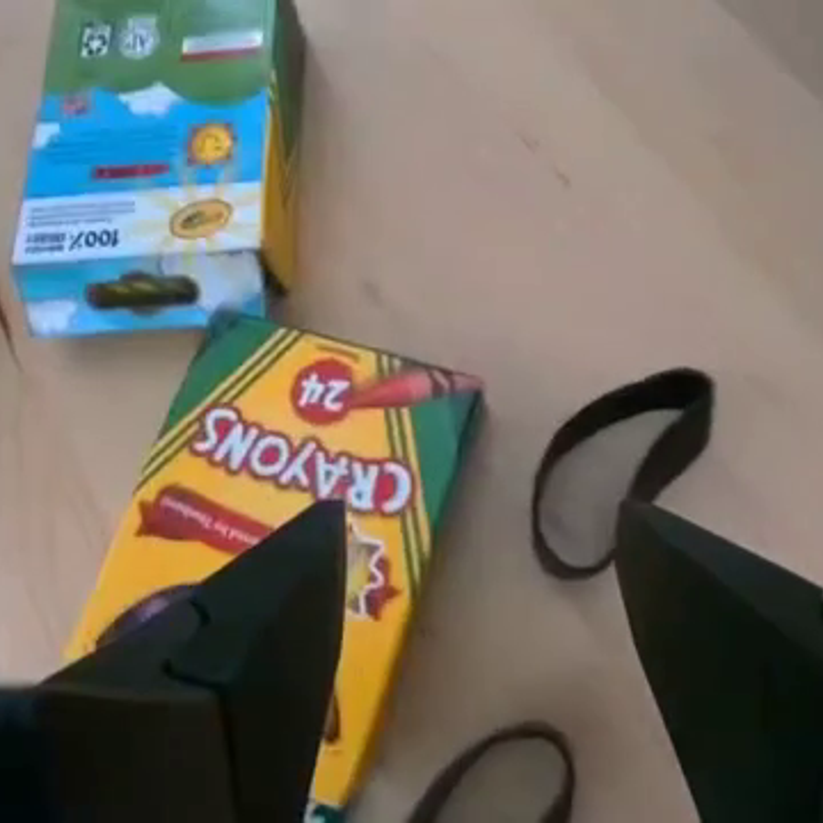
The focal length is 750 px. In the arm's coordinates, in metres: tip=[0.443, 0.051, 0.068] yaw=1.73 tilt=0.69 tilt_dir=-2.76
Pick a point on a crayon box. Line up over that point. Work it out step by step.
Crayon box: pixel (154, 238)
Going straight down, the gripper lands at: (523, 580)
Gap right in the image: about -0.092 m
Gap up in the image: about 0.087 m
Image right, in the arm's axes = (cos(yaw), sin(yaw)) = (cos(1.73), sin(1.73)) = (-0.159, 0.987)
Image up, in the arm's axes = (-sin(yaw), cos(yaw)) = (-0.987, -0.159)
Move = gap right * image right + gap up * image up = -0.092 * (-0.159, 0.987) + 0.087 * (-0.987, -0.159) = (-0.071, -0.105) m
Target = tip + move = (0.443, 0.051) + (-0.071, -0.105) = (0.372, -0.054) m
Length of the move = sqrt((-0.071)^2 + (-0.105)^2) = 0.127 m
Already lined up (within 0.02 m)? 0.127 >= 0.02, so no
